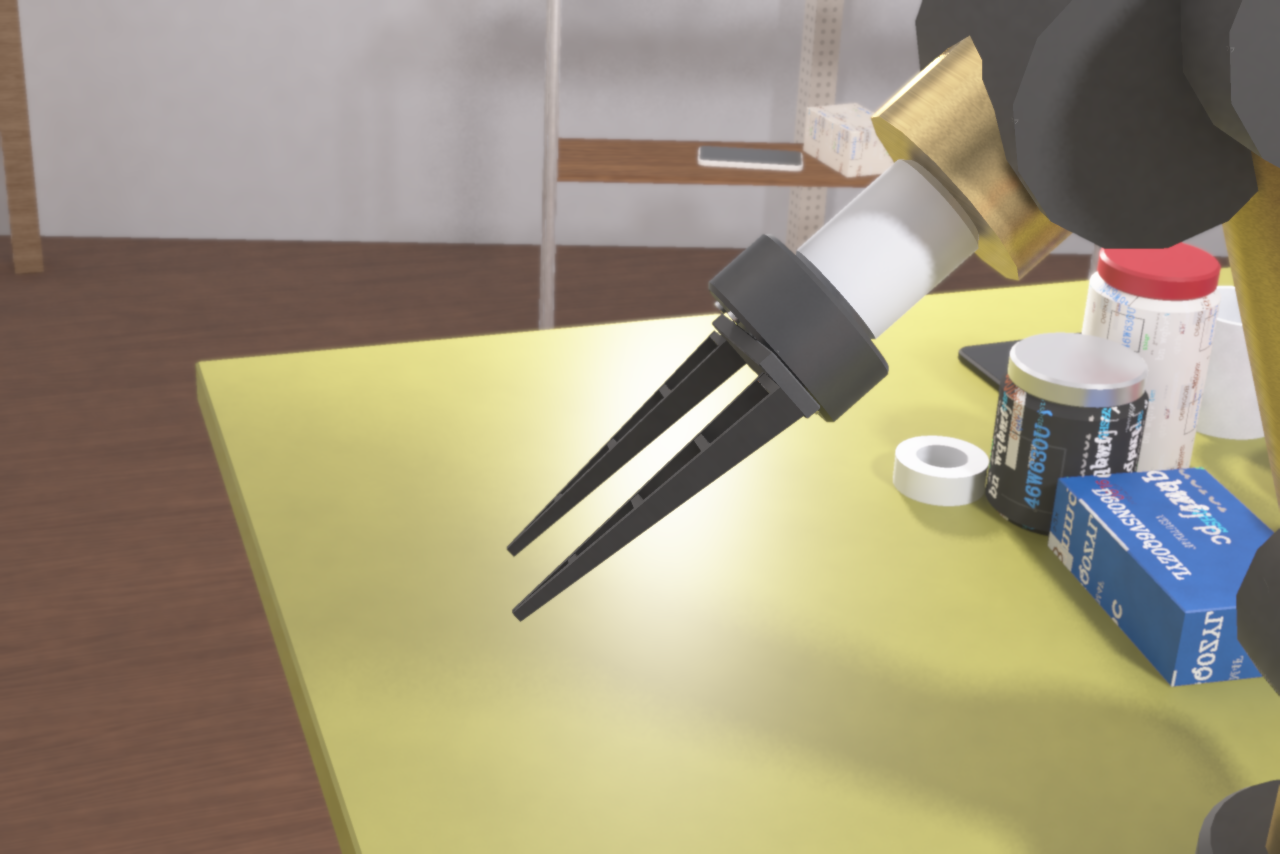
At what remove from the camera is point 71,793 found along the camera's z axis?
2348 millimetres

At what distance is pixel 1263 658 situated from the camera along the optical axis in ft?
2.54

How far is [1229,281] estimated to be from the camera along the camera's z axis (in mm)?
1503

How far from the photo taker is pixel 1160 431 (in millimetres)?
1150

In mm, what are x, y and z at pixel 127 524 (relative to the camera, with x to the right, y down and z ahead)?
(-788, 150, 2958)

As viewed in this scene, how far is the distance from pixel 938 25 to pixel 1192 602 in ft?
1.33

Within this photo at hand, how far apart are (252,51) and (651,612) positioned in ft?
10.29

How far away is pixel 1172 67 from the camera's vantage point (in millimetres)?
605

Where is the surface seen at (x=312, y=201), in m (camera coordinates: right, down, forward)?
(-0.693, -0.477, 4.070)

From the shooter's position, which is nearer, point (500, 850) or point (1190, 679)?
point (500, 850)

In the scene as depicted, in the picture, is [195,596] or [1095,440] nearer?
[1095,440]

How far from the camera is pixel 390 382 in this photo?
1264mm

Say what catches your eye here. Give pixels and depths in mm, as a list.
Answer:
- jar (1063, 421): 1074 mm
- box (1163, 564): 996 mm

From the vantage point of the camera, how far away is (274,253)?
13.215 feet

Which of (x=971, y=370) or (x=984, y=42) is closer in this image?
(x=984, y=42)

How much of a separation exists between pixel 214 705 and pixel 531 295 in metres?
1.53

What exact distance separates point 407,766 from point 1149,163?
17.68 inches

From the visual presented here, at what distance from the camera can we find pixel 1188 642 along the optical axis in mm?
962
